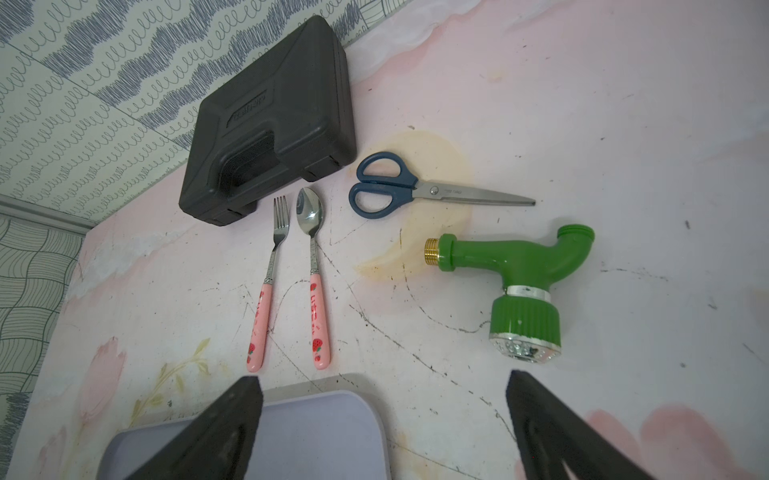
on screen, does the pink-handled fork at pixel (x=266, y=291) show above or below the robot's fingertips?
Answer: Above.
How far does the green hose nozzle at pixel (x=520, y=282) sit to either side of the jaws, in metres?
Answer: 0.086 metres right.
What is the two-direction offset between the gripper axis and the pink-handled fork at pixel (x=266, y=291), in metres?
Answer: 0.127 metres left and 0.094 metres down.
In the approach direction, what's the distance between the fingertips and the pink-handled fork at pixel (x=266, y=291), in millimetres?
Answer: Around 174 millimetres.
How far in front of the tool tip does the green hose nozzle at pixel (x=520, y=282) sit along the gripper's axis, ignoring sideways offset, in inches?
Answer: Around 3.1 inches.
